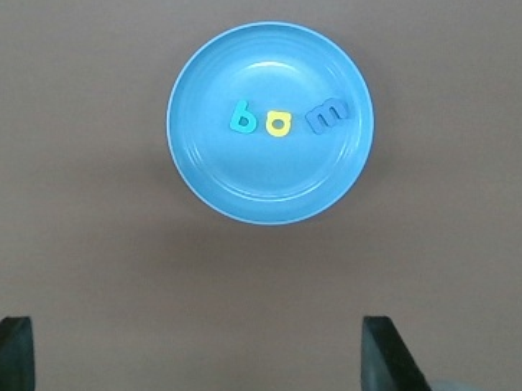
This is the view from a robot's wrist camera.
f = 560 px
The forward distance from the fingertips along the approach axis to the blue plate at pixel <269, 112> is 38.6 cm.
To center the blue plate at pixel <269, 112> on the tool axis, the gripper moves 4.4 cm to the right and 3.4 cm up.
